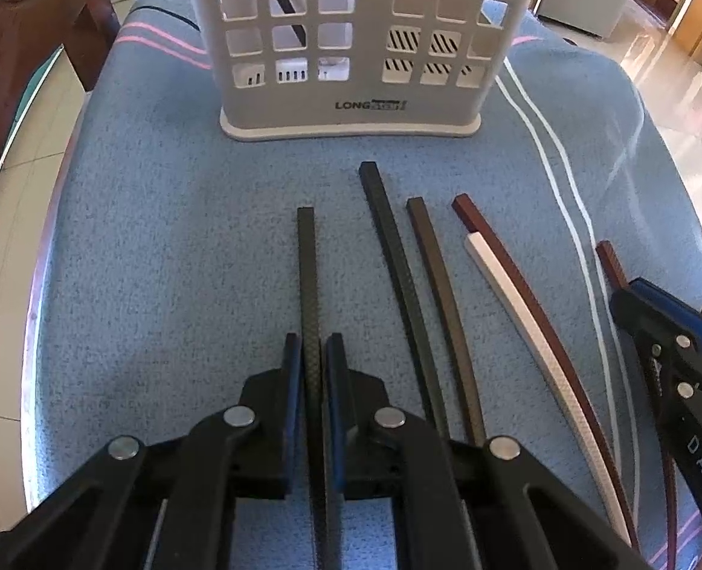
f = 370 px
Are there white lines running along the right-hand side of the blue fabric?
Yes, there are.
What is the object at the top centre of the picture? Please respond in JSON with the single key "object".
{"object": "plastic basket"}
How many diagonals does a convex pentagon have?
Five diagonals
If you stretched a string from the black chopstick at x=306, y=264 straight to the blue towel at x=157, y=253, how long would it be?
Roughly 59 mm in a straight line.
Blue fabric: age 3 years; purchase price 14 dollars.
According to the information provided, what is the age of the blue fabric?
3 years
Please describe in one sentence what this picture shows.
A black two-fingered gripper is positioned around a dark stick on a blue fabric surface, with several other slender sticks to the right and a pale plastic basket behind them.
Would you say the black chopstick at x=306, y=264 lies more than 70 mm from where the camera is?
yes
